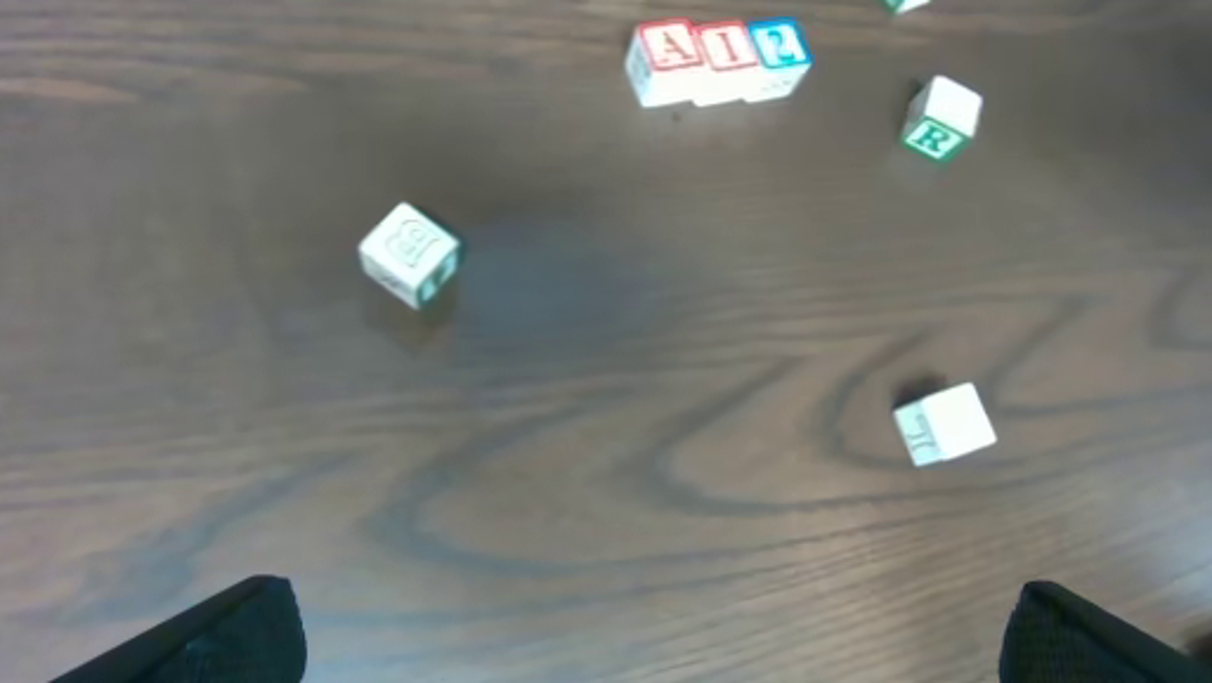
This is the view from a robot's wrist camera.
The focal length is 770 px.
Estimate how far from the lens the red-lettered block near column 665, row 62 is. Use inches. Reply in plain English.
The camera is separated from the red-lettered block near column 665, row 62 by 15.3 inches.
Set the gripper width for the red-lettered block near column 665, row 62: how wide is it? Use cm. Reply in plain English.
The span of the red-lettered block near column 665, row 62 from edge to edge is 4.2 centimeters.
